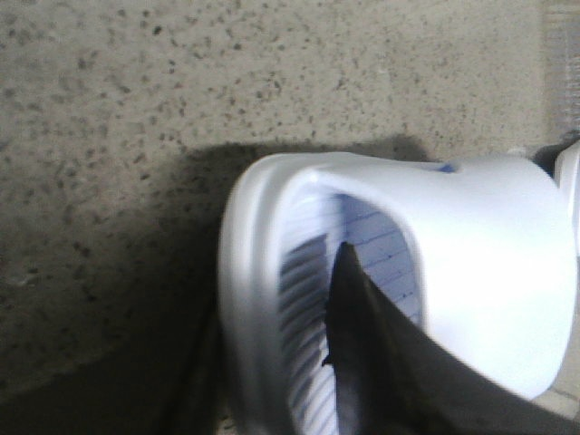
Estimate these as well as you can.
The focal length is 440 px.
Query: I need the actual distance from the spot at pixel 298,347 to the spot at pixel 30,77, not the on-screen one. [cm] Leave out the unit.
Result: 9.0
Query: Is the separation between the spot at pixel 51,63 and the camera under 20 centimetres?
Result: yes
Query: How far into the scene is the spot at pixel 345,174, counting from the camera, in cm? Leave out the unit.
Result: 13.0
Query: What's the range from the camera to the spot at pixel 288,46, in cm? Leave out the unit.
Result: 15.1
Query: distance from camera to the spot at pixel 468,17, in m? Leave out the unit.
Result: 0.251
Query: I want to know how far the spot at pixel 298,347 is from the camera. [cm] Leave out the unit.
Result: 11.7
